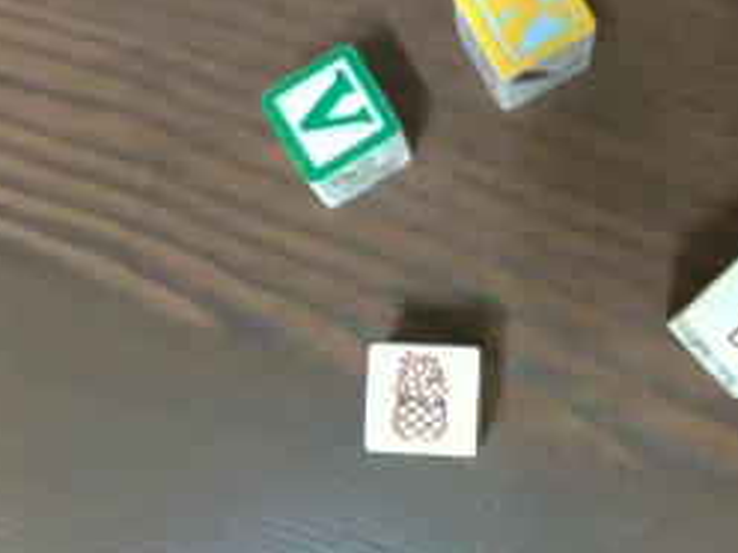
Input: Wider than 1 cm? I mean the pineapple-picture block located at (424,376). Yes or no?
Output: Yes.
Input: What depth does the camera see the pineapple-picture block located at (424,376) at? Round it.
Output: 26 cm.
